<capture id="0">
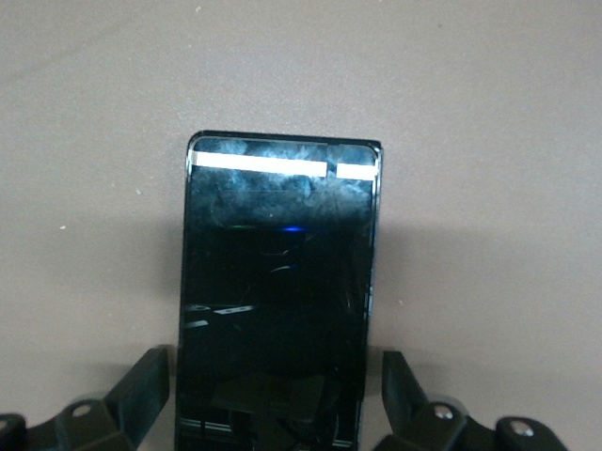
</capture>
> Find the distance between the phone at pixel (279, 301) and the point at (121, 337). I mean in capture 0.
6.7 cm.
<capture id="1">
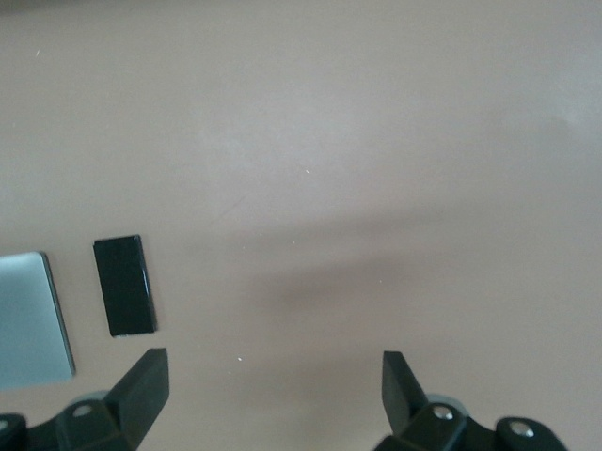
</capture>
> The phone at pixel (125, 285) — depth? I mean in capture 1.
56.3 cm.
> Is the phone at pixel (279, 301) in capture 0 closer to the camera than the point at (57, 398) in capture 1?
Yes.
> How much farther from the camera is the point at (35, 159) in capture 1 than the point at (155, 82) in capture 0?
40.8 cm.
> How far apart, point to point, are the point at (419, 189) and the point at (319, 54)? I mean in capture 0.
6.4 cm.
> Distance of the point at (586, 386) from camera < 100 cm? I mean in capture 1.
Yes.
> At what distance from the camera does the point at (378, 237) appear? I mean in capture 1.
55.7 cm.
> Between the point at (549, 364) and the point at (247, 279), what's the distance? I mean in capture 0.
12.6 cm.
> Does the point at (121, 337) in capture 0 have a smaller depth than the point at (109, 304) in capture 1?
Yes.
